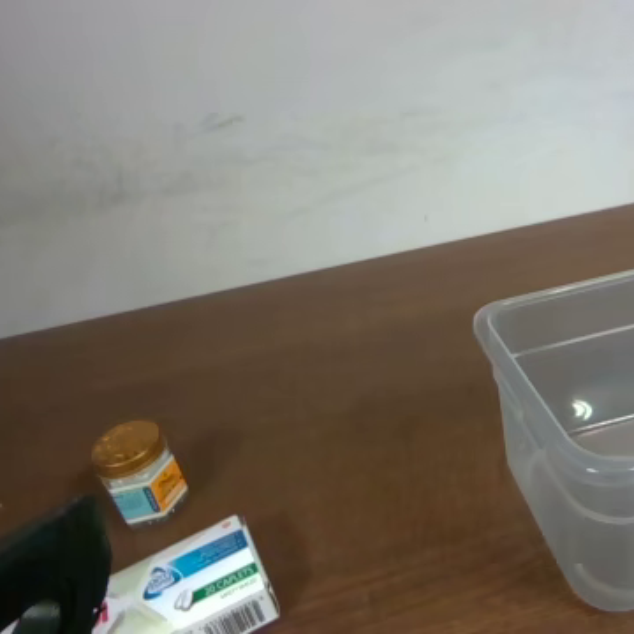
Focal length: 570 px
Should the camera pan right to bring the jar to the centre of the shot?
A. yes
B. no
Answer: B
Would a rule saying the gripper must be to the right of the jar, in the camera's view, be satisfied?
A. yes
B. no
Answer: A
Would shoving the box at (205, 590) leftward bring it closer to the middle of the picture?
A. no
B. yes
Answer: A
